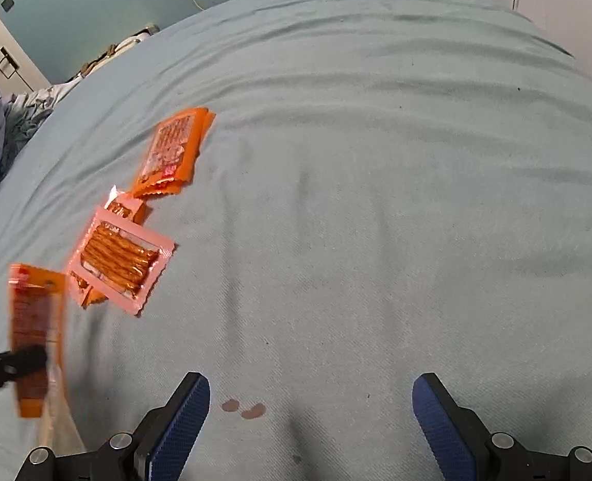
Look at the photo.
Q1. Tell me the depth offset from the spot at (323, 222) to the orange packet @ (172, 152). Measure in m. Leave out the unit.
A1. 0.079

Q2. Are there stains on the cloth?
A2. Yes, a few reddish-brown spots.

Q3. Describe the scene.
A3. A wide grey-green cloth surface fills most of the view, with several orange and pinkish snack-like packets on the left. Two dark gripper fingers reach in from the bottom edge, and there are a few reddish-brown spots between them. Another orange packet is blurry at the left edge, next to a dark object.

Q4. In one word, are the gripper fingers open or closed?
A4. Open

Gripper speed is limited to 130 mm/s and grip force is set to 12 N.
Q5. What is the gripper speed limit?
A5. The gripper speed limit is 130 mm/s.

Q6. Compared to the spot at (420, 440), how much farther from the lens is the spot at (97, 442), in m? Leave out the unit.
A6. 0.042

